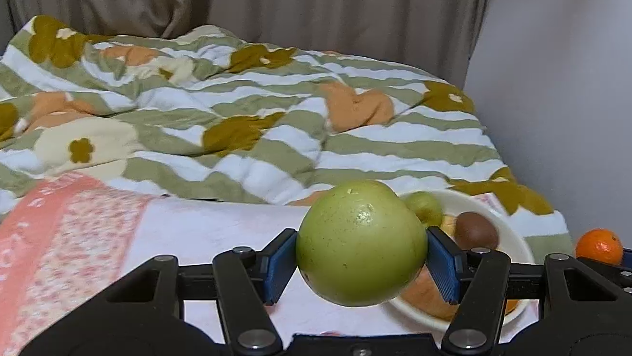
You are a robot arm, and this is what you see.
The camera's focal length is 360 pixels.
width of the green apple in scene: 50 mm
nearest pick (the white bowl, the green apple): The green apple
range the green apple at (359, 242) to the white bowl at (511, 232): 344 mm
